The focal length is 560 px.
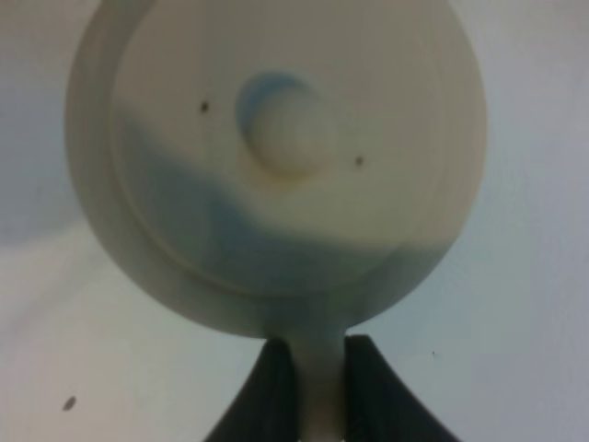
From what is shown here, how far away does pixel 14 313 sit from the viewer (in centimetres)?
21.4

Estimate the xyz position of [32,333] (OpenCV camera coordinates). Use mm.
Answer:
(-107, 45, 229)

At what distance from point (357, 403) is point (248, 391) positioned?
1.8 centimetres

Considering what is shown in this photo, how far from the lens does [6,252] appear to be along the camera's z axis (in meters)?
0.198

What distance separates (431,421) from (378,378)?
14mm

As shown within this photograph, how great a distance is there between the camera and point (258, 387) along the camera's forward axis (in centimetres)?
9.4

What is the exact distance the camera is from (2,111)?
171mm

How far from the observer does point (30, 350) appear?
233mm

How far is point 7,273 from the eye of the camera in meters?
0.203

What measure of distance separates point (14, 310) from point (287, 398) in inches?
6.25

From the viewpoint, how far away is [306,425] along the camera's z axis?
0.354ft

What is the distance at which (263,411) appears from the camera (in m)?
0.087

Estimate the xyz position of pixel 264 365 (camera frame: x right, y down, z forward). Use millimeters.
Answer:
(-6, 26, 102)

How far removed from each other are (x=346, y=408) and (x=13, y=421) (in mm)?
199
